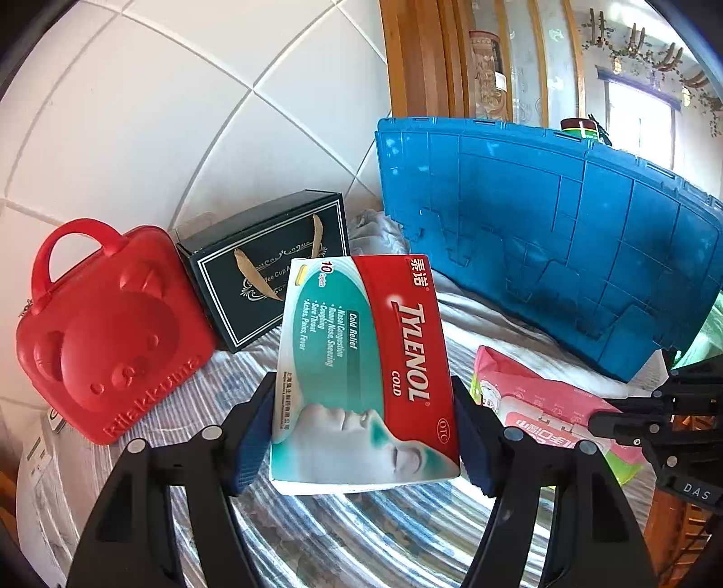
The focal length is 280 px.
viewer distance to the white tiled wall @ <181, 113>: 36.8 centimetres
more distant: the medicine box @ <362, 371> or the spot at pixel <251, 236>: the spot at pixel <251, 236>
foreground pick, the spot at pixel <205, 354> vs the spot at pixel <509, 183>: the spot at pixel <509, 183>
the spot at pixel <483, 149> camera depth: 29.2 centimetres
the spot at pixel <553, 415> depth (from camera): 11.0 centimetres
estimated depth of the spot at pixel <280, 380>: 10.1 centimetres
